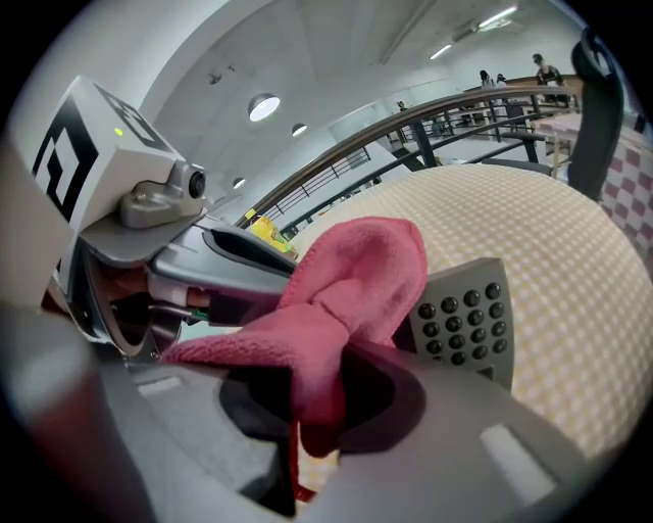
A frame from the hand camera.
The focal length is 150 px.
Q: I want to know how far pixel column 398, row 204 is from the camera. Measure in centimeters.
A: roughly 39.6 centimeters
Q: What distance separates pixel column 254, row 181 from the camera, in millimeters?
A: roughly 6016 millimeters
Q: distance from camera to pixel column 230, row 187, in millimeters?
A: roughly 5222 millimeters
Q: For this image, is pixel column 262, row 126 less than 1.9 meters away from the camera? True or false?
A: false
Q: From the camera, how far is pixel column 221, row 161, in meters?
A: roughly 4.316 meters
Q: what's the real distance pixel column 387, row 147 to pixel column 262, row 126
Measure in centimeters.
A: roughly 614.0 centimeters
